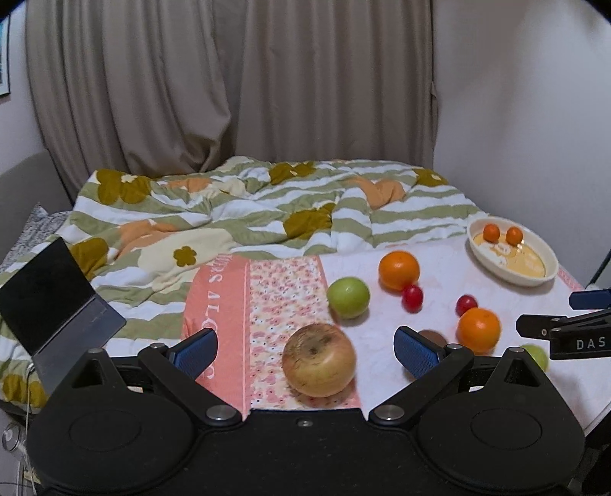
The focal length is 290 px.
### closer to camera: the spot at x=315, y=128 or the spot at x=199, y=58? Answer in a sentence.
In the comparison between the spot at x=315, y=128 and the spot at x=199, y=58, the closer to the camera is the spot at x=199, y=58.

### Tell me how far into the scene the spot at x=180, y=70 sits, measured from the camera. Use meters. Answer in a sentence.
The distance between the lens and the spot at x=180, y=70 is 0.967 meters.

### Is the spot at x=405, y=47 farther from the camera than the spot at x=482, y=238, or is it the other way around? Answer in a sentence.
Of the pair the spot at x=405, y=47 and the spot at x=482, y=238, the one farther out is the spot at x=405, y=47.

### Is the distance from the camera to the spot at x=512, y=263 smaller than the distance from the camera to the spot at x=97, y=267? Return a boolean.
true

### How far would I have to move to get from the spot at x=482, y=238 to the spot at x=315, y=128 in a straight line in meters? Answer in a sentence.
The actual distance between the spot at x=482, y=238 and the spot at x=315, y=128 is close to 1.172 meters.

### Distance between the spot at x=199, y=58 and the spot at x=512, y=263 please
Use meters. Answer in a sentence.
A straight line from the spot at x=199, y=58 to the spot at x=512, y=263 would be 1.362 meters long.

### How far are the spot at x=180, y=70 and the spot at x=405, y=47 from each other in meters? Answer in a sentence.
The real-world distance between the spot at x=180, y=70 and the spot at x=405, y=47 is approximately 1.135 meters.

